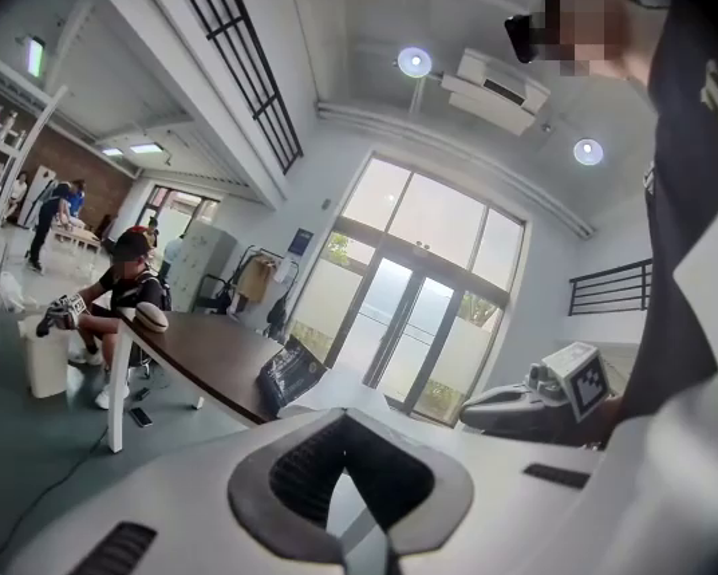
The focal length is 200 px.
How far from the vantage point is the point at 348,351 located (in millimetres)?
3361

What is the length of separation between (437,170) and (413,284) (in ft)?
8.05

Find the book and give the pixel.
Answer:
(290, 371)

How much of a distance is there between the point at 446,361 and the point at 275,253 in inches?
137.00

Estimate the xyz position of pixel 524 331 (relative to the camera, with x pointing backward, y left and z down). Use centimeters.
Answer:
(-303.9, -294.3, 70.9)

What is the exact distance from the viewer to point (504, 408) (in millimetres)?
200

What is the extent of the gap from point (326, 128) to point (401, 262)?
11.341 feet

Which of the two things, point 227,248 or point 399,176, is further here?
point 399,176

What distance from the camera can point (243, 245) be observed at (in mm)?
3434

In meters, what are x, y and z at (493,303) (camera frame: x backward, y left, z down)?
(-3.442, -2.503, 0.254)

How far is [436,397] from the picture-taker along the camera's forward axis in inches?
125.33

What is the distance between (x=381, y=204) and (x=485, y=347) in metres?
3.32

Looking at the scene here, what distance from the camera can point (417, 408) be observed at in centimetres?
315.4

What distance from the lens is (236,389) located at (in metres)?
0.50

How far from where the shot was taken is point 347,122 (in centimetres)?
369.6

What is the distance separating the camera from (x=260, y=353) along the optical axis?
907mm

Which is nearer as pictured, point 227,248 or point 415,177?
point 227,248
